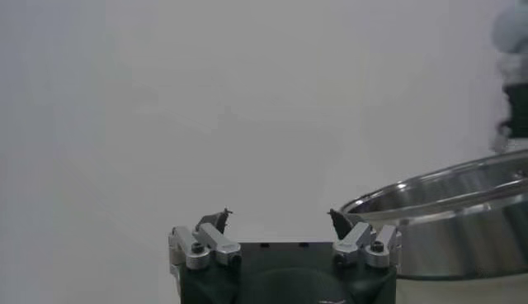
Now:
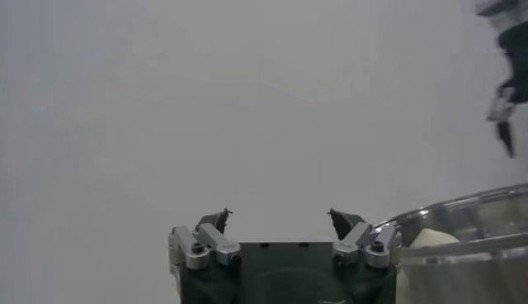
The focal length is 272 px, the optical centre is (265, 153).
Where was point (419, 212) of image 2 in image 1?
[397, 186]
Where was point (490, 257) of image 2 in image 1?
[454, 214]
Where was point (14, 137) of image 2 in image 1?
out of view
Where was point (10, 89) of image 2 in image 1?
out of view
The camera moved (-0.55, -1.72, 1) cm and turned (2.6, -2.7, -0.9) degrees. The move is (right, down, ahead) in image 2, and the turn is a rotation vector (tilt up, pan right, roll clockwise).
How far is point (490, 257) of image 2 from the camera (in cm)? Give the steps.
Same point in image 1: (454, 214)
Lens distortion: small
Corrected for the turn = (454, 214) rotated by (-2.6, 2.7, 0.9) degrees = (475, 233)
Shift in y = 233 − 257 = -24 px
Pixels from centre = 233 − 153 = 80 px
Depth = (focal length × move down − pixels from centre × move ahead) ÷ shift = (272 × (-1.72) − 80 × 1) ÷ (-24) = (-467.84 − 80) ÷ (-24) = -547.84 ÷ (-24) = 22.8 cm
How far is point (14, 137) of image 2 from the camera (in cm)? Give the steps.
Same point in image 1: out of view, so can't triangulate
Depth by eye ≈ 54.8 cm
